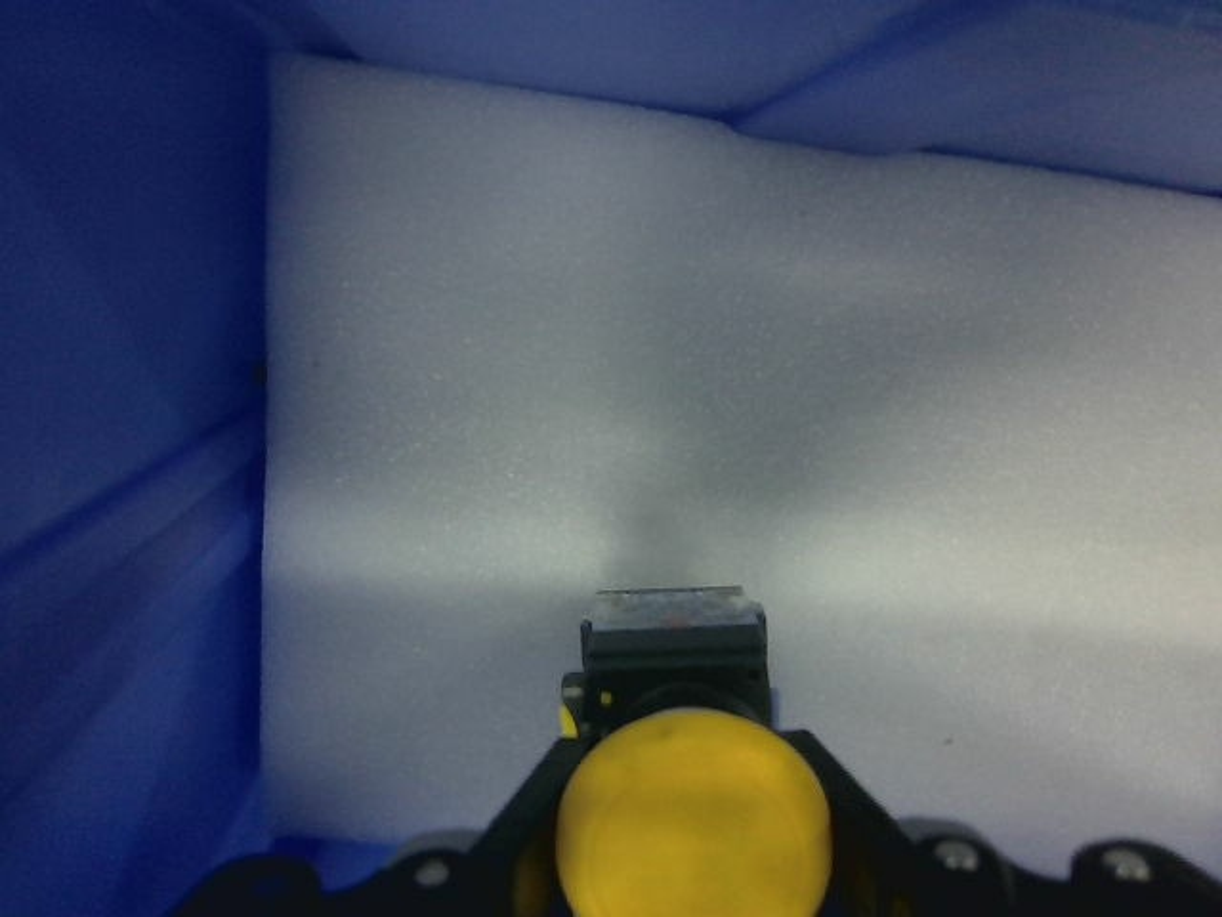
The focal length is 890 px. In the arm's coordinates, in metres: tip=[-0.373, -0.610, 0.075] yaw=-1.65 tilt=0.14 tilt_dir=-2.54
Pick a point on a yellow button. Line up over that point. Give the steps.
Yellow button: pixel (694, 812)
Going straight down, the gripper lands at: (647, 661)
Gap right in the image ≈ -0.005 m (as if seen from straight overhead; perspective puts the point's pixel right of the landing spot)
Gap up in the image ≈ 0.022 m (as if seen from straight overhead; perspective puts the point's pixel below the landing spot)
Image right, in the arm's axes = (cos(yaw), sin(yaw)) = (cos(-1.65), sin(-1.65)) = (-0.079, -0.997)
Image up, in the arm's axes = (-sin(yaw), cos(yaw)) = (0.997, -0.079)
Move = gap right × image right + gap up × image up = -0.005 × (-0.079, -0.997) + 0.022 × (0.997, -0.079) = (0.022, 0.003) m
Target = tip + move = (-0.373, -0.610) + (0.022, 0.003) = (-0.351, -0.607) m
Distance to move = √(0.022² + 0.003²) = 0.022 m
Lined up before the move (within 0.02 m)? 0.022 ≥ 0.02, so no
